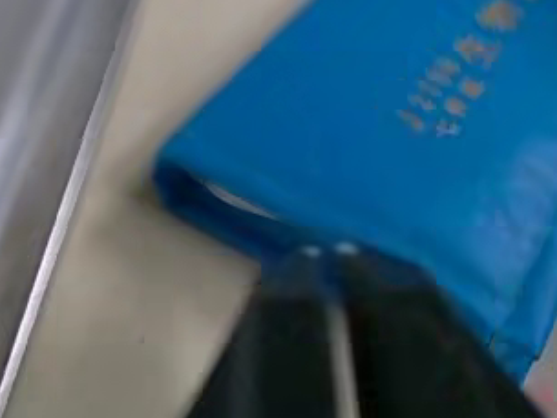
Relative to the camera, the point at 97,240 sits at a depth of 0.15 metres.
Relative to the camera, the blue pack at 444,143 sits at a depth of 0.16 metres.
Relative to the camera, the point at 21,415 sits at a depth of 0.13 metres.
